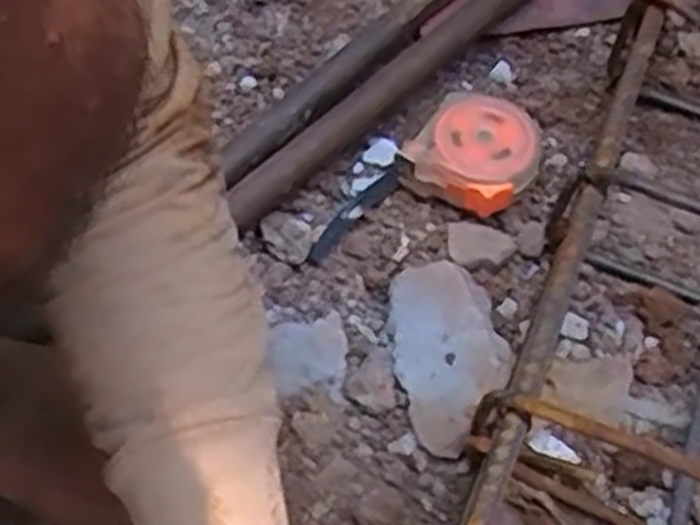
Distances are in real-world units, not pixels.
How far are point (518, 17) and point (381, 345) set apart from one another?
29.8cm

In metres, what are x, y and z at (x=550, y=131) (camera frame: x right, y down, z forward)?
(0.141, -0.092, 0.665)

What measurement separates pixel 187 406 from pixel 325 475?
0.203 m

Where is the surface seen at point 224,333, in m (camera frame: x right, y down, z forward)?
(-0.048, 0.027, 0.378)

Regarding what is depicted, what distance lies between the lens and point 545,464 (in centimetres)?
52.7

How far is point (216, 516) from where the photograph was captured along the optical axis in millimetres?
346

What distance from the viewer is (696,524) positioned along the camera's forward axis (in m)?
0.524

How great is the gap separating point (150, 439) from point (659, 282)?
1.192ft

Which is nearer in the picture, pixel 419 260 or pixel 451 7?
pixel 419 260

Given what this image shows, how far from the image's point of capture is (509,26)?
2.383 feet

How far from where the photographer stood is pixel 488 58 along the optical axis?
0.722m

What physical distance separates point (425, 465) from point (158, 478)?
22.1cm

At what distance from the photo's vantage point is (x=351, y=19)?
75.0cm

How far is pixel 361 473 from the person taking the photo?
545mm

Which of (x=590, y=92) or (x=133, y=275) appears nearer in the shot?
(x=133, y=275)

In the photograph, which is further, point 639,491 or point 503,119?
point 503,119

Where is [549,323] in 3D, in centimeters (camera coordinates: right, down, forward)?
(9.7, 3.0, 46.5)

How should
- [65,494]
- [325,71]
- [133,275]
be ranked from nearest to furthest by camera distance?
[133,275] < [65,494] < [325,71]

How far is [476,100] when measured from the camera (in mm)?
639

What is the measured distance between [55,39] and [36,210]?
3.4cm

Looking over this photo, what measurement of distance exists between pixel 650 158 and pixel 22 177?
0.561 m

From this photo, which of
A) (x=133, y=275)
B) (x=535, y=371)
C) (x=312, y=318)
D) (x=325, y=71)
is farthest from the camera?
(x=325, y=71)

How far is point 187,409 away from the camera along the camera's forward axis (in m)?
0.359
